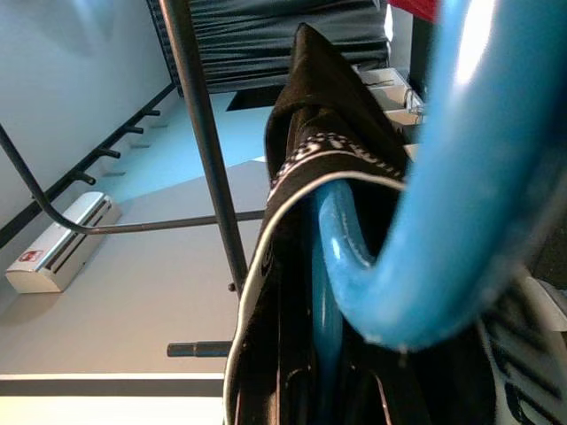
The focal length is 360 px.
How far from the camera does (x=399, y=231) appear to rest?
0.220 feet

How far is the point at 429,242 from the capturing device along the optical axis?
0.063 metres

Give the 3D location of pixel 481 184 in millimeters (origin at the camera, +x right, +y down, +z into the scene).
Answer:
(33, -3, 60)

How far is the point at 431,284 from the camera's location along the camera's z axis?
2.50 inches

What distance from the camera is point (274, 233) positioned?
0.254ft

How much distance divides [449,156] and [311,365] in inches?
1.79

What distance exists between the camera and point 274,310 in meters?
0.073

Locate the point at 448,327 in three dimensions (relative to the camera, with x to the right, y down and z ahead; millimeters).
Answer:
(30, 23, 65)

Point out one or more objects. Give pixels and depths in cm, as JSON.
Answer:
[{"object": "blue hook", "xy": [417, 177], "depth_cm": 6.5}]

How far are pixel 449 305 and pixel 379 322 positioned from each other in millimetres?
13

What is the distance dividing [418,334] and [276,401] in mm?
28

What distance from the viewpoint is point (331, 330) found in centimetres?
6.9

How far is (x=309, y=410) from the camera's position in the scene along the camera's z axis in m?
0.067

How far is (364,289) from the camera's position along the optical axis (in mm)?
67
